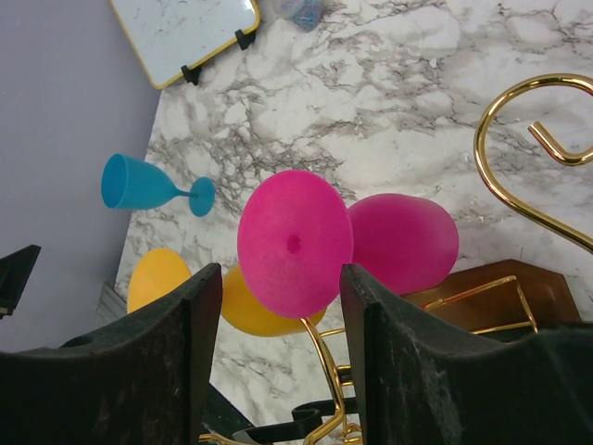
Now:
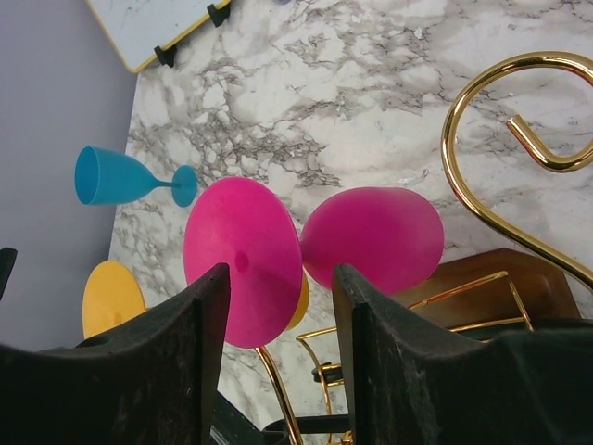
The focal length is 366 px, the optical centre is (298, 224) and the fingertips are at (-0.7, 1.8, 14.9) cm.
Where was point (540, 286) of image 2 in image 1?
[545, 295]
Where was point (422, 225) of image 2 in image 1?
[442, 231]
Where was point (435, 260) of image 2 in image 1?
[450, 265]
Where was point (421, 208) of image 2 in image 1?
[441, 215]
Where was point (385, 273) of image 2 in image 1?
[404, 274]
